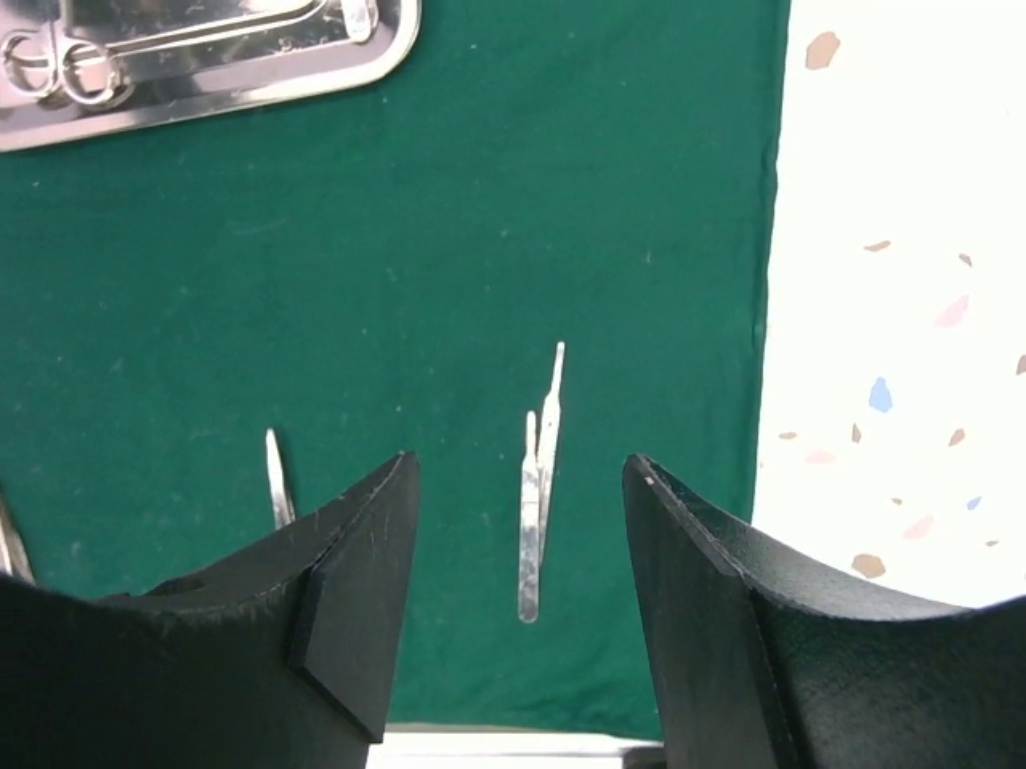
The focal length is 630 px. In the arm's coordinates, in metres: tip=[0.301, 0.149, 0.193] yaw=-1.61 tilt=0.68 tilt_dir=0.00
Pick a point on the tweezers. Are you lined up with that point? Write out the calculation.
Tweezers: at (539, 447)
Where the gripper would land if lowered straight down: (535, 360)
Offset right in the image ≈ 0.002 m
Offset up in the image ≈ -0.048 m
Image right, in the arm's axes = (cos(yaw), sin(yaw)) = (cos(-1.61), sin(-1.61)) = (-0.039, -0.999)
Image up, in the arm's axes = (-sin(yaw), cos(yaw)) = (0.999, -0.039)
Move = offset right × image right + offset up × image up = 0.002 × (-0.039, -0.999) + (-0.048) × (0.999, -0.039) = (-0.048, 0.000) m
New position = tip + move = (0.301, 0.149) + (-0.048, 0.000) = (0.253, 0.149) m
Distance to move = √((-0.048)² + 0.000²) = 0.048 m
Lined up (within 0.02 m)? 0.048 ≥ 0.02, so no
